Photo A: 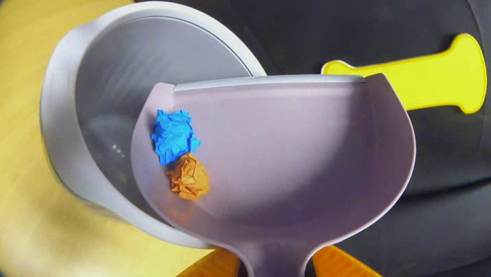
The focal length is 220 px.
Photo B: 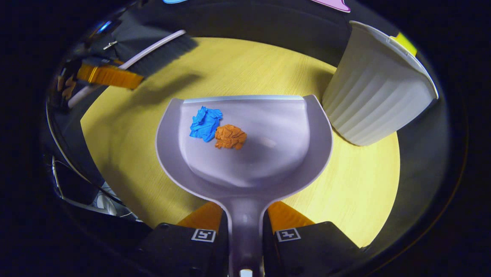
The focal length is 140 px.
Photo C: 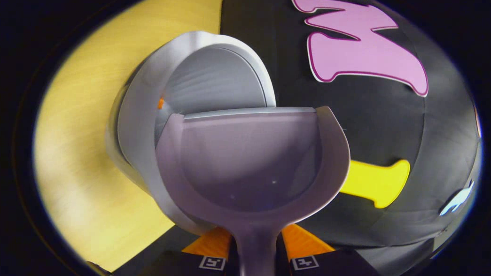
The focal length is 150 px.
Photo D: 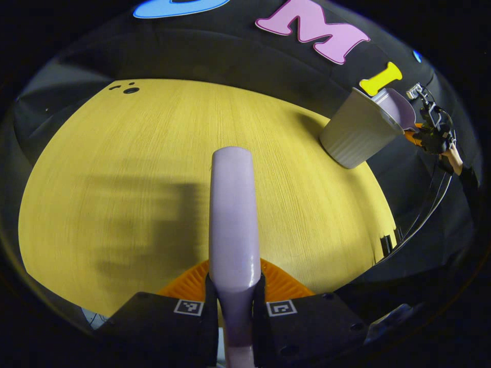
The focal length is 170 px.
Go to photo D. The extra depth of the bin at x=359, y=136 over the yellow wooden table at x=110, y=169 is 0.171 metres.
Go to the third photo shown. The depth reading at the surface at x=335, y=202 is 0.335 metres.
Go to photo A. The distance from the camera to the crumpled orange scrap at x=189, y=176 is 0.153 metres.
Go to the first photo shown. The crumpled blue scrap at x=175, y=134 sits 0.165 metres from the camera.
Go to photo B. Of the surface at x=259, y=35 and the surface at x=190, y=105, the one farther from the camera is the surface at x=259, y=35.
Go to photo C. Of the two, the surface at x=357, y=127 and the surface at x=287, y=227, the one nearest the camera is the surface at x=287, y=227.
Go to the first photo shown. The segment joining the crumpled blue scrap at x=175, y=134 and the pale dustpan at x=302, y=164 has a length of 0.102 metres.
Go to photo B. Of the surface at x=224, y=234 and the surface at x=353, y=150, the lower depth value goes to the surface at x=224, y=234.
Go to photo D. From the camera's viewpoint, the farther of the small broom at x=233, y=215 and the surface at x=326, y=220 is the surface at x=326, y=220.
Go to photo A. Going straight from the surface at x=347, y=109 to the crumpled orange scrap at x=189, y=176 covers 0.139 metres.
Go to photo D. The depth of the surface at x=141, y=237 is 0.185 metres.
